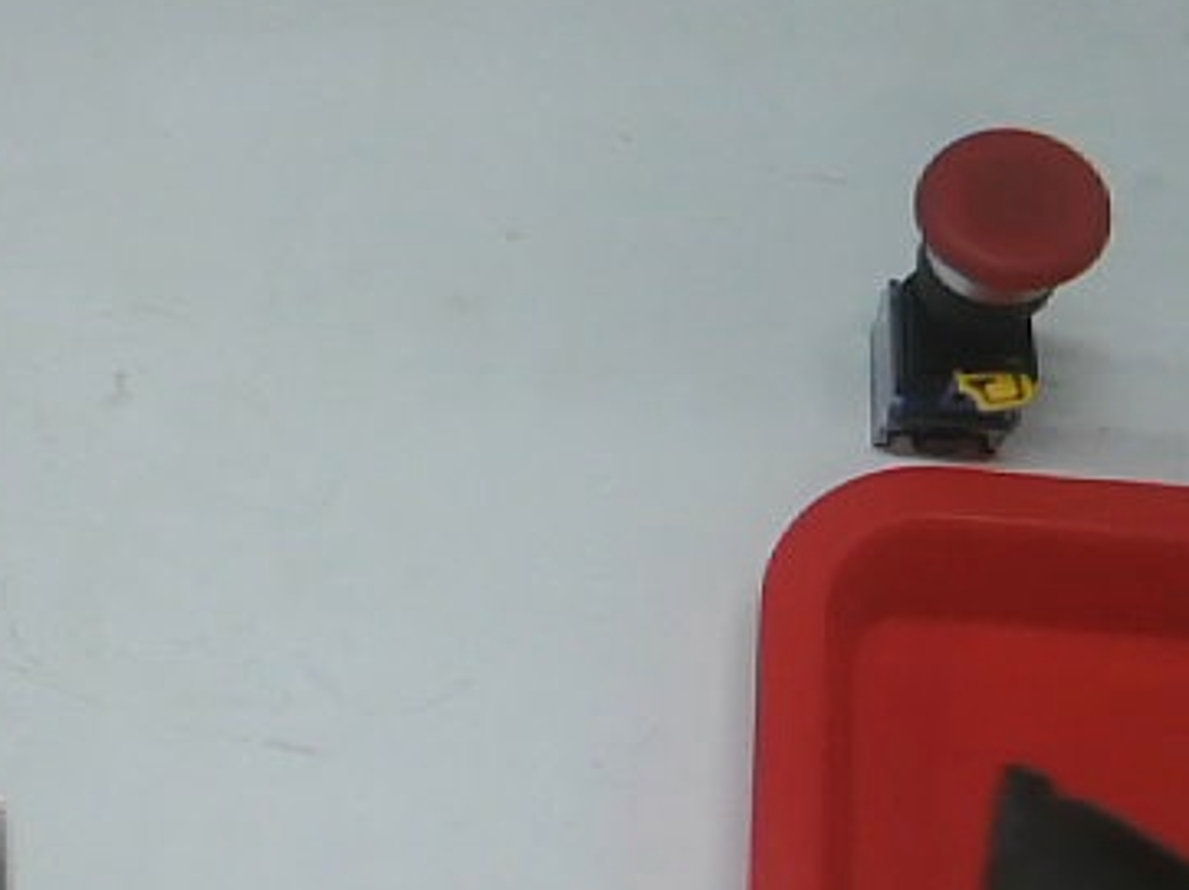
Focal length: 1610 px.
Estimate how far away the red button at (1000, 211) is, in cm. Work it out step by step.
Real size ≈ 3.8 cm
Opposite edges: (918, 211), (1108, 211)
Apparent size = 1108 - 918 = 190 px
Distance = focal length * real size / apparent size = 1610 * 3.8 / 190 = 32.2 cm
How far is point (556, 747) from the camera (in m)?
0.359
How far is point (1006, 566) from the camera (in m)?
0.353
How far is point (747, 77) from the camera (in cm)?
44.4
